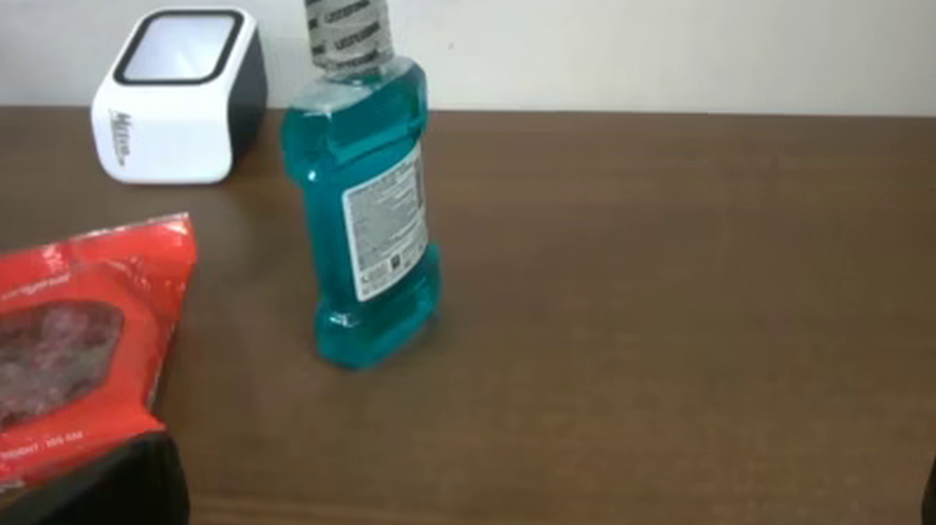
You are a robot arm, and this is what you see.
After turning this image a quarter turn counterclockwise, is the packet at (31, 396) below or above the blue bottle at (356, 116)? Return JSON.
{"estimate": "below"}
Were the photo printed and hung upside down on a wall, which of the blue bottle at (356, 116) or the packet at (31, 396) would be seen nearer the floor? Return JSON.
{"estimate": "the blue bottle"}
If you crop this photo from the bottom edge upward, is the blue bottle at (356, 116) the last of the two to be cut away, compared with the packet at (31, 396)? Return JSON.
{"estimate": "yes"}
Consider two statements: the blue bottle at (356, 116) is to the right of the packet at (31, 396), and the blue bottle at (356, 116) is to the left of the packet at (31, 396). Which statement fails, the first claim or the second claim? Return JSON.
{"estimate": "the second claim"}
